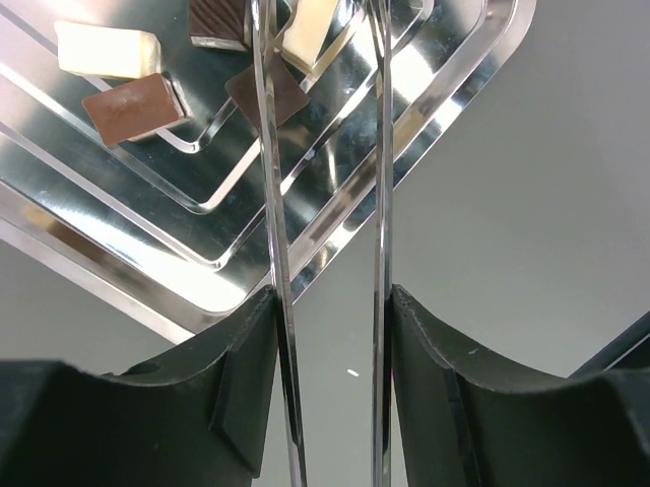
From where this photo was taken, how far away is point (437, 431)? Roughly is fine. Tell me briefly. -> About 8 centimetres.
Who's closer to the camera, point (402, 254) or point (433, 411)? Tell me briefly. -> Point (433, 411) is nearer the lens.
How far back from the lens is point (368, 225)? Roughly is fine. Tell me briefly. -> It's roughly 22 centimetres from the lens.
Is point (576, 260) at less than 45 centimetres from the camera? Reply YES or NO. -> YES
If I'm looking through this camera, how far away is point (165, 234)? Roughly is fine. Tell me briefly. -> Point (165, 234) sits about 20 centimetres away.
